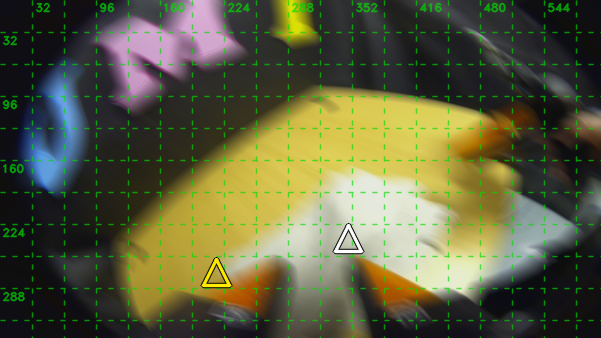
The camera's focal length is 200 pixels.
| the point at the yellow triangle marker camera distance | 29 cm |
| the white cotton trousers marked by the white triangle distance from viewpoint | 16 cm |
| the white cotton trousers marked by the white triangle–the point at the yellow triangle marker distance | 28 cm |
